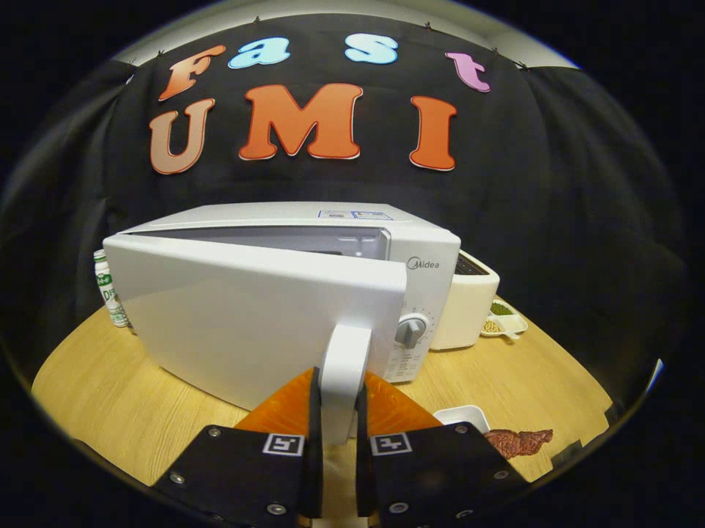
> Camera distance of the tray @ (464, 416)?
Maybe 222mm.
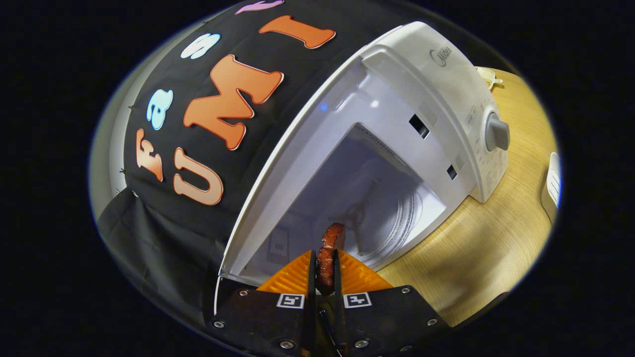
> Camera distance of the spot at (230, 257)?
Maybe 147mm.
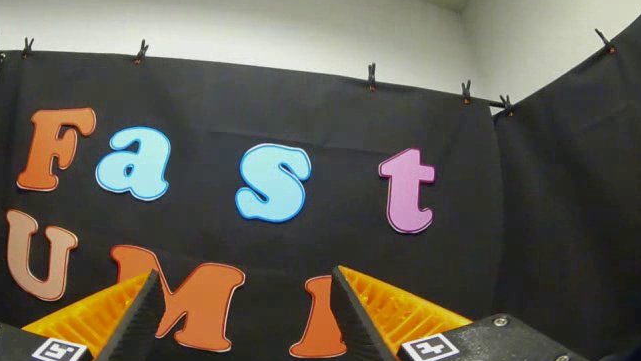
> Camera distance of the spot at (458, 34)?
Maybe 2200mm.
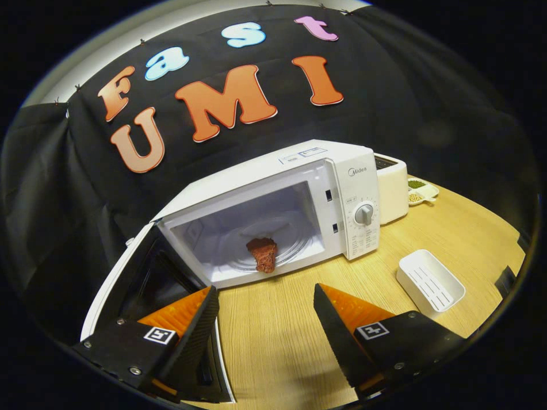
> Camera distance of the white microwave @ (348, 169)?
Maybe 266mm.
